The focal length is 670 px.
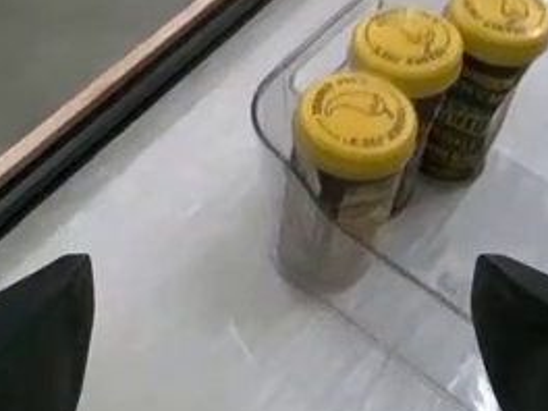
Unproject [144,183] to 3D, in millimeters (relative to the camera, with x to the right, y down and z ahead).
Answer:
(-75, -13, 381)

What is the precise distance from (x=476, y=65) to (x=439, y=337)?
13.2 cm

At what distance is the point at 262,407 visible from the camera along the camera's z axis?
1.038ft

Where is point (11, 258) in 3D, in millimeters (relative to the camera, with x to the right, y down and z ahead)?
(-140, 28, 349)

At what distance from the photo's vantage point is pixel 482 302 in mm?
105

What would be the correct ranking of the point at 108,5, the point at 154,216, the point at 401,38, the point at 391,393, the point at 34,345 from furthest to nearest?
the point at 108,5 > the point at 154,216 > the point at 391,393 > the point at 401,38 > the point at 34,345

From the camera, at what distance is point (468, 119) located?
0.341m

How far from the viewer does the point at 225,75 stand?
0.430m

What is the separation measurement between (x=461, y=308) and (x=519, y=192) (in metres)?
0.086

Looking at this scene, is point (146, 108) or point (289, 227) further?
point (146, 108)

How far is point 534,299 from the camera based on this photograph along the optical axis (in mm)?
91

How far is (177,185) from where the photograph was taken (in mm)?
382

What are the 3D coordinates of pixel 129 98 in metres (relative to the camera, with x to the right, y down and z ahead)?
(-0.088, -0.065, 0.400)

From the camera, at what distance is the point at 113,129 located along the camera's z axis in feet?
1.304

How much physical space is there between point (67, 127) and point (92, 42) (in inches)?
52.83

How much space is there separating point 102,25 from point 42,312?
1.707m

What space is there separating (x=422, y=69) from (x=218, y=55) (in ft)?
0.628

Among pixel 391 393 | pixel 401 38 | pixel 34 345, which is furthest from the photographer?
pixel 391 393

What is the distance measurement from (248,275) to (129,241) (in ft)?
0.218

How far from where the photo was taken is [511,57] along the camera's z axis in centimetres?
30.2

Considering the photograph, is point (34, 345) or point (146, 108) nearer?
point (34, 345)

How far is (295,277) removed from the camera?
352mm

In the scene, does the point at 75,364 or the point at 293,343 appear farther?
the point at 293,343
